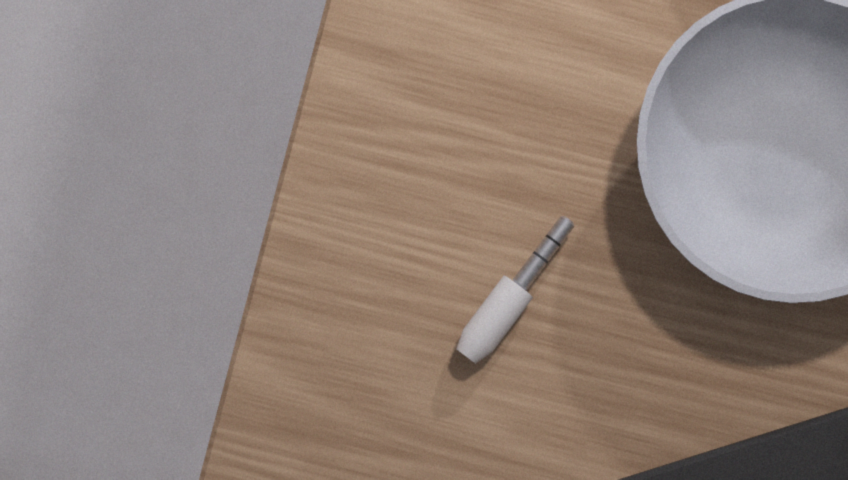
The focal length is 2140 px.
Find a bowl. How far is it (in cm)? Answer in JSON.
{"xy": [754, 147], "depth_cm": 77.0}
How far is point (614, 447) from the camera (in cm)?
76.8
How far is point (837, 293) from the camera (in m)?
0.74
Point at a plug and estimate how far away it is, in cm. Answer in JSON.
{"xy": [509, 298], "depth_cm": 75.8}
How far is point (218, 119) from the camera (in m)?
1.57
